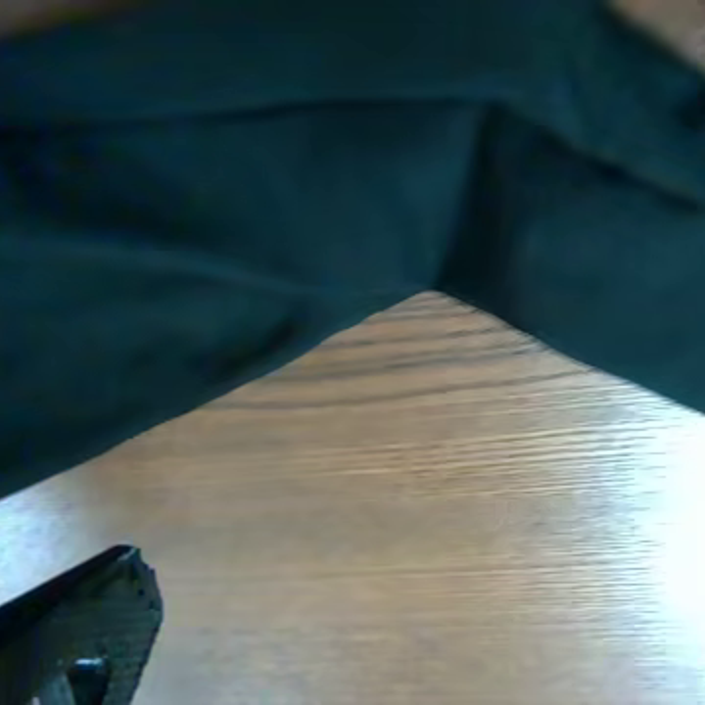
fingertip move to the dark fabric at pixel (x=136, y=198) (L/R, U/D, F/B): Left: 0.093 metres, then up: 0.034 metres, then forward: 0.120 metres.
